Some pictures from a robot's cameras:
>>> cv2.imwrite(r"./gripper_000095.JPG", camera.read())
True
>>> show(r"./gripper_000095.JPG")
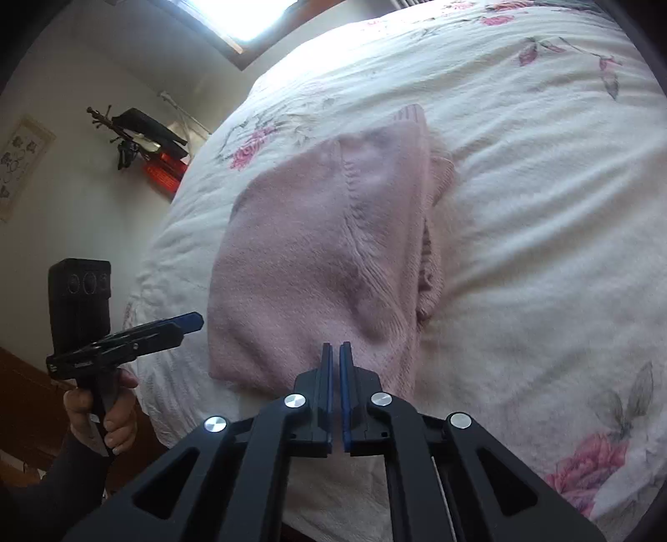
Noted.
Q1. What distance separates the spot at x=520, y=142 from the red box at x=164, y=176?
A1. Around 97.5 in.

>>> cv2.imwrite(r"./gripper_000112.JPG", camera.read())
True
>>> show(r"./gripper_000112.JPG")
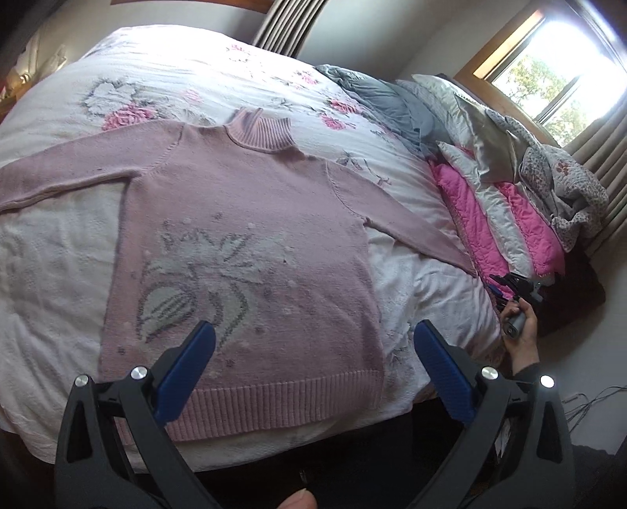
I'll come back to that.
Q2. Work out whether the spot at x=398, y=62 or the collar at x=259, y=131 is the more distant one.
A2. The spot at x=398, y=62 is the more distant one.

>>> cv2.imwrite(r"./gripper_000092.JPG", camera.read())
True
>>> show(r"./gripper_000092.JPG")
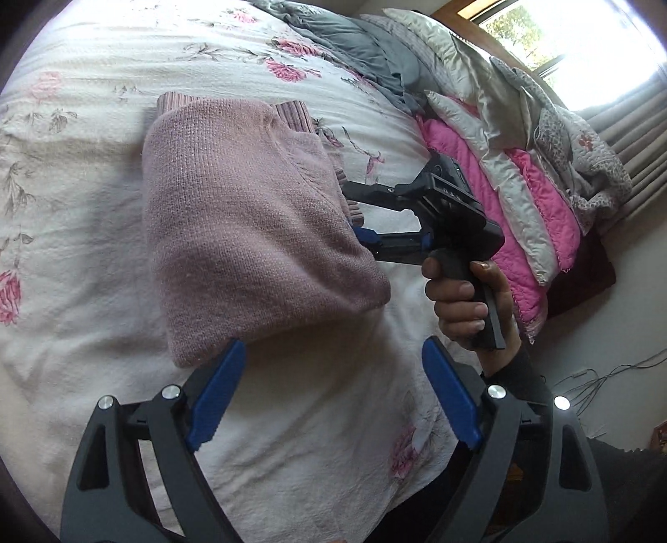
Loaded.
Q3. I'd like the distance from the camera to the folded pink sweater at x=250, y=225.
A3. It's 6.5 in away.

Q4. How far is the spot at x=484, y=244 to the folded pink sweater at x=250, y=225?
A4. Best guess: 8.5 in.

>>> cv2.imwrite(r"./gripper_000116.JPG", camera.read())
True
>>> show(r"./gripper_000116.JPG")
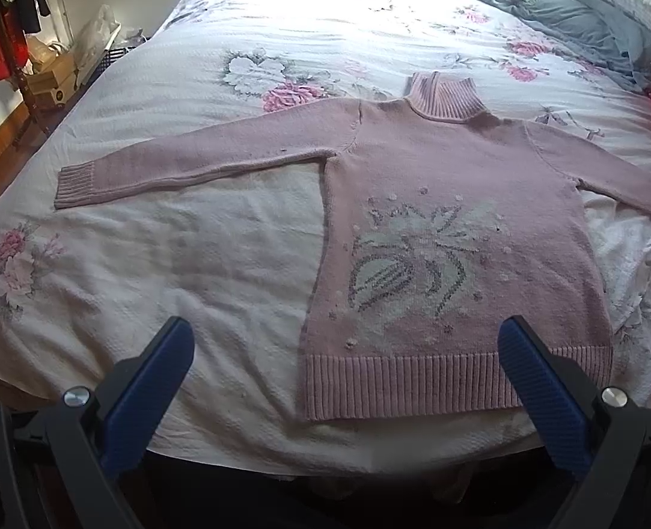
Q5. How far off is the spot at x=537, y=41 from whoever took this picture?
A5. Its depth is about 34.1 in.

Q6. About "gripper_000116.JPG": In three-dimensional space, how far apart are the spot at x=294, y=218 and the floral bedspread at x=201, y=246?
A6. ~5.2 in

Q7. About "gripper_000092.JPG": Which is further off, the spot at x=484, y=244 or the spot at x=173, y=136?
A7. the spot at x=484, y=244

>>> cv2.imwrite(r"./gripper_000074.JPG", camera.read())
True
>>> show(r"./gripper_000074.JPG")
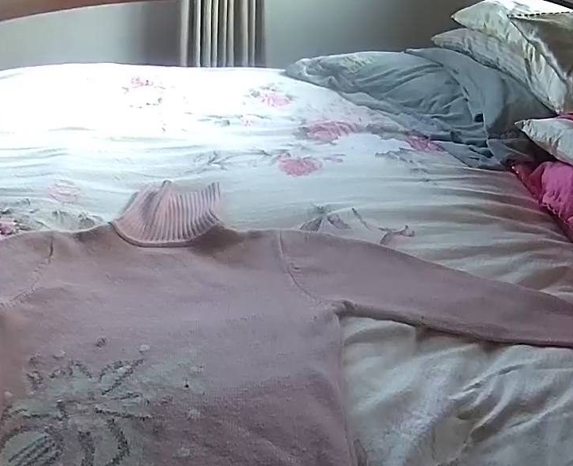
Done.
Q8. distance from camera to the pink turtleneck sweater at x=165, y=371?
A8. Approximately 19.9 in.

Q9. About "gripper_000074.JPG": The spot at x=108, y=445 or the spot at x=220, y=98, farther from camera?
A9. I think the spot at x=220, y=98.

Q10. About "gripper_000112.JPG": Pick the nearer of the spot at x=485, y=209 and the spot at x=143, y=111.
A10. Going with the spot at x=143, y=111.

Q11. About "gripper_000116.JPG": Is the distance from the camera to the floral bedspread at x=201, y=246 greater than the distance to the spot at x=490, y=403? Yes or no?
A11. yes

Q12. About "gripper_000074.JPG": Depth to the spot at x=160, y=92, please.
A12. About 52.4 in from the camera.

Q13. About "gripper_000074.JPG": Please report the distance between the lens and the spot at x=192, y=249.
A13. Close to 27.6 in.

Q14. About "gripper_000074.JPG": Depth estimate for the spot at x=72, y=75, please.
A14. I'd say 52.6 in.

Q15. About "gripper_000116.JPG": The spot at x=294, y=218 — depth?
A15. Roughly 19.4 in.

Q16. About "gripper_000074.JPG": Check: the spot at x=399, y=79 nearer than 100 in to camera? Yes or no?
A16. yes

